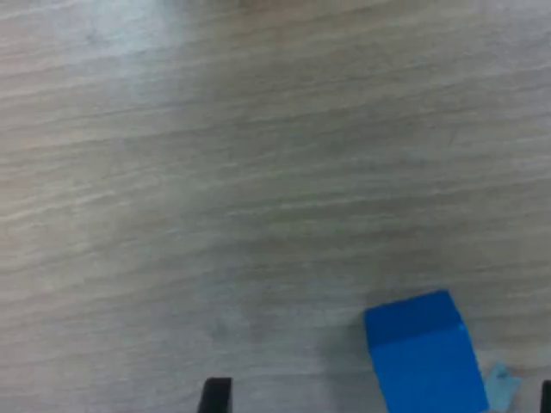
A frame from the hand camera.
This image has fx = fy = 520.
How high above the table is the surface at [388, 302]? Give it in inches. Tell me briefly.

It's 0.0 inches up.

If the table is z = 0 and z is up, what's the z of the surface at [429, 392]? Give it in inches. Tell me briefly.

Its height is 1.1 inches.

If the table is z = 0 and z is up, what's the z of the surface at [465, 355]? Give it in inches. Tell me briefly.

It's 1.0 inches up.

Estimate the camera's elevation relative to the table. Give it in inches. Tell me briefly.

It's 6.0 inches up.

